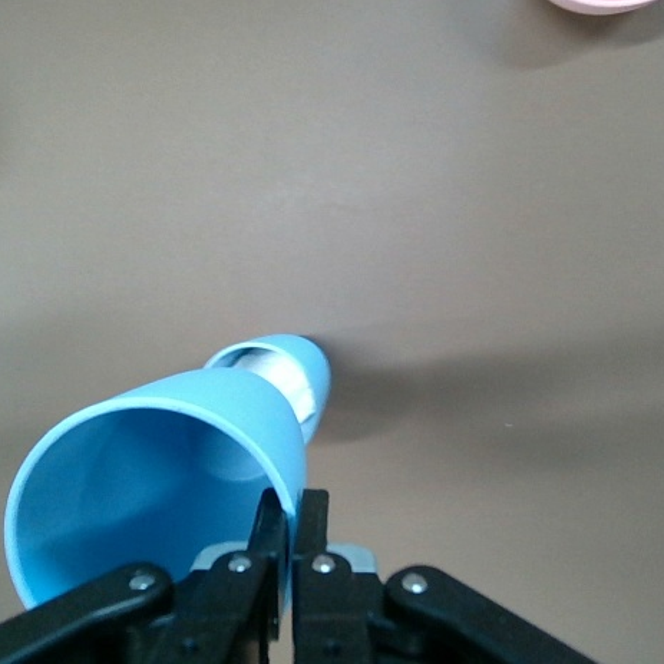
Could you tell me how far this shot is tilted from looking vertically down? 13°
